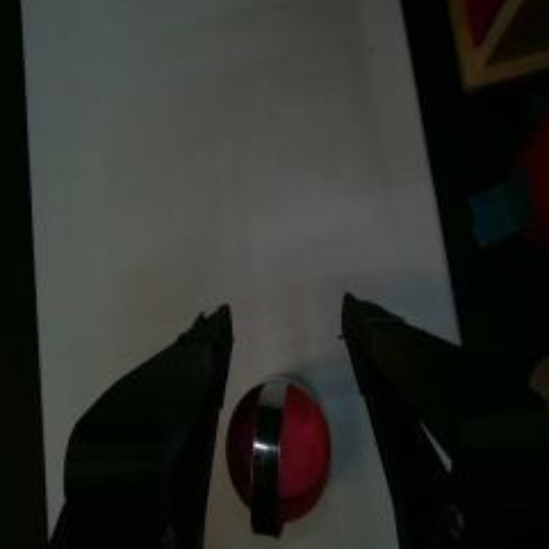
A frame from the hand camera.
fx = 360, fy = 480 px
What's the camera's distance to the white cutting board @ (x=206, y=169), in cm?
22.0 centimeters.
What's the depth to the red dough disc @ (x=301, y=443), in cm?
18.4 centimeters.
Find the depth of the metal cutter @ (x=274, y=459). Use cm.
14.2 centimeters.
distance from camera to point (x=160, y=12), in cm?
23.4 centimeters.
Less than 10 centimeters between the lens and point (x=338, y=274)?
No.
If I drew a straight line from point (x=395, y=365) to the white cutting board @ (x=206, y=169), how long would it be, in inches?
6.2 inches.
